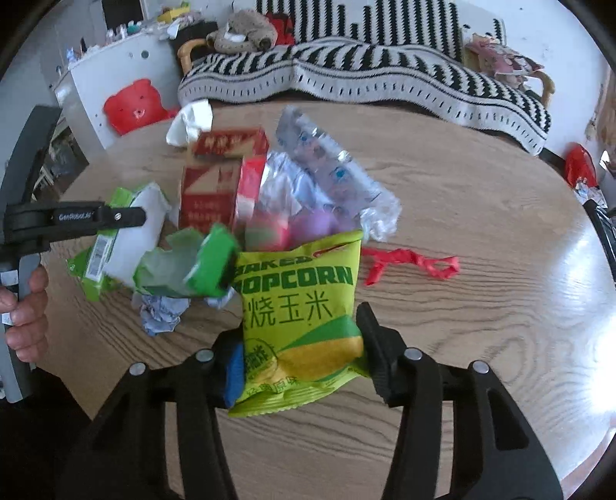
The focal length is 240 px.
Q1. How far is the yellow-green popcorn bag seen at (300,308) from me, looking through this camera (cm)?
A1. I'd say 9.2cm.

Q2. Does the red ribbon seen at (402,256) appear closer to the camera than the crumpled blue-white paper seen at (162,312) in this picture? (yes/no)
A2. no

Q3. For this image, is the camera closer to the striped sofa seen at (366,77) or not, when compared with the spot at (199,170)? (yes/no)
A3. no

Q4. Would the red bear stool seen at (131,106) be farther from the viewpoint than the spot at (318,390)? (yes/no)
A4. yes

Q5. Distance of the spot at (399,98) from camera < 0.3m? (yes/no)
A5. no

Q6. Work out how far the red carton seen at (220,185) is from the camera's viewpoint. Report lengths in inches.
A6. I'd estimate 6.1in.

